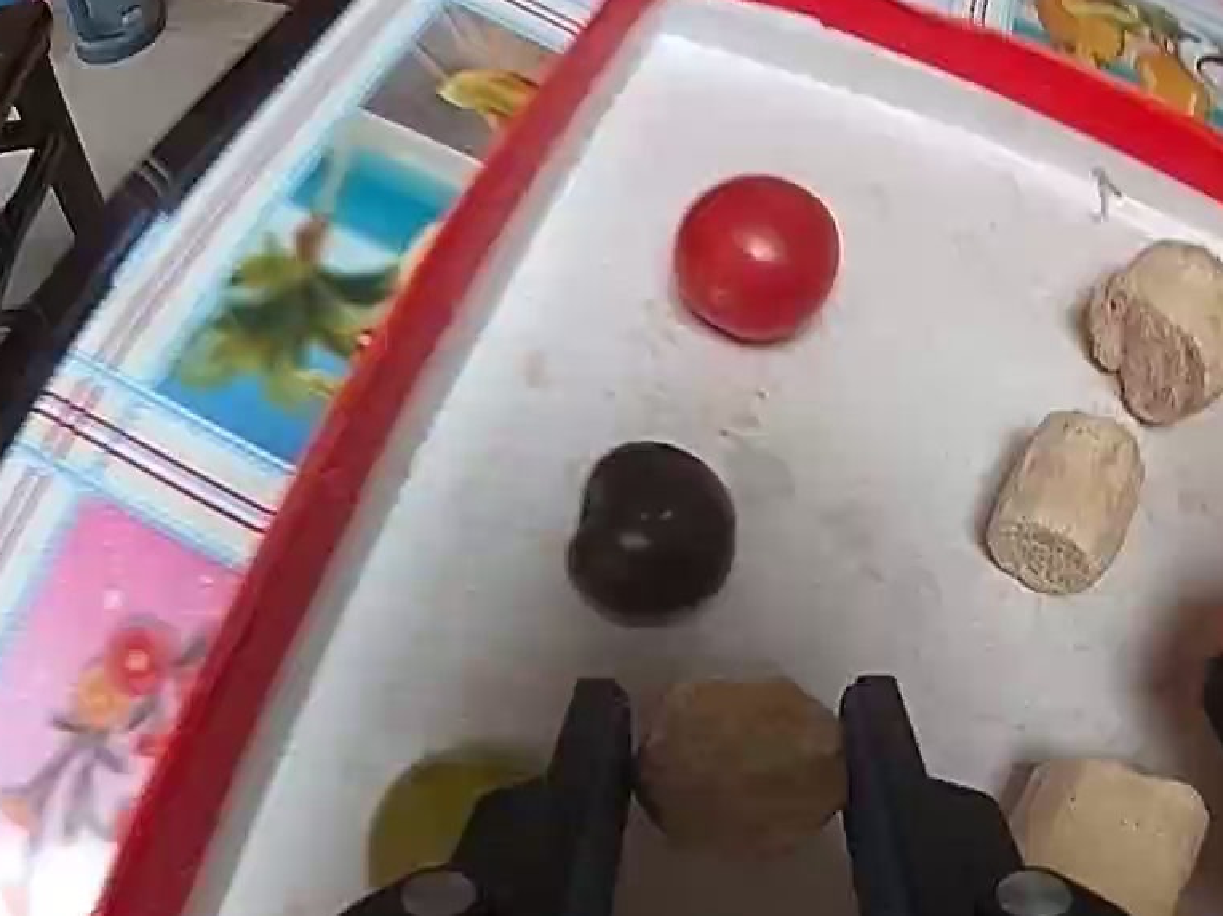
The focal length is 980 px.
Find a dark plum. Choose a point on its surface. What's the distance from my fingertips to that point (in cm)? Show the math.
Where the fingertips would meet: at (727, 708), depth: about 13.1 cm
Dark plum: at (653, 534), depth: about 14.5 cm
Forward = object depth - fingertip depth = 14.5 - 13.1 = 1.4 cm
Right of the fingertips: about -1.1 cm
Down from the fingertips: about -2.3 cm
Total distance = sqrt(forward^2 + right^2 + down^2) = sqrt(1.4^2 + (-1.1)^2 + (-2.3)^2) = 2.9 cm
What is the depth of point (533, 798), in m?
0.091
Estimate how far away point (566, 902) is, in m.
0.077
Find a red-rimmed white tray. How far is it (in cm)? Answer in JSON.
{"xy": [1001, 122], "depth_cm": 23.0}
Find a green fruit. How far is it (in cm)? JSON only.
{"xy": [442, 801], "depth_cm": 11.8}
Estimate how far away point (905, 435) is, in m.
0.187
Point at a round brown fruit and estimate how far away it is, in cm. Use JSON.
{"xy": [745, 761], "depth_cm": 10.6}
